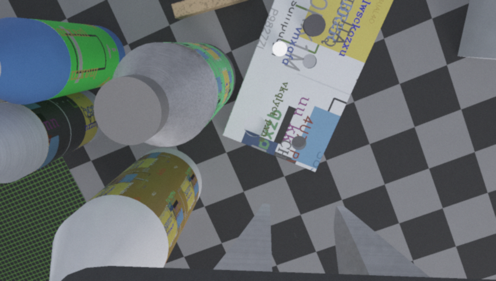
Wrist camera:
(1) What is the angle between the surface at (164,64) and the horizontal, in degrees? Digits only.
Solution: 65
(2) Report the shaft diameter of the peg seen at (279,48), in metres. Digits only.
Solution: 0.010
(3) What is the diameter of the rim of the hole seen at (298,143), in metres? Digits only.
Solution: 0.013
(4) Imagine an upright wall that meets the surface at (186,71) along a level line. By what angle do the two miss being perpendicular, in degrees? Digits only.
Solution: 65
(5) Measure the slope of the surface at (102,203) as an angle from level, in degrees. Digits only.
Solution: 90
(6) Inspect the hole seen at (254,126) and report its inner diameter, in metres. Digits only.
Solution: 0.019
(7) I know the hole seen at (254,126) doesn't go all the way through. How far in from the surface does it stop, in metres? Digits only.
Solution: 0.003
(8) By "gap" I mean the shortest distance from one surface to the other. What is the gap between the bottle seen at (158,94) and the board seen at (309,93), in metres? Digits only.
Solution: 0.005
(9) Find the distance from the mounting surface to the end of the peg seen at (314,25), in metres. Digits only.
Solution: 0.013
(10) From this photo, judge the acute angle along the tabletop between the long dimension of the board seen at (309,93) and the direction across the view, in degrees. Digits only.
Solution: 69
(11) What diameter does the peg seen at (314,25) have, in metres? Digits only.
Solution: 0.017
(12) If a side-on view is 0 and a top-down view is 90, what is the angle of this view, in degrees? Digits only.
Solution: 76
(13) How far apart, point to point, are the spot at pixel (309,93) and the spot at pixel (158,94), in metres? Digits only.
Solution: 0.183
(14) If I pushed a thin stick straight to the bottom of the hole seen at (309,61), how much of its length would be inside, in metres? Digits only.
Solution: 0.008
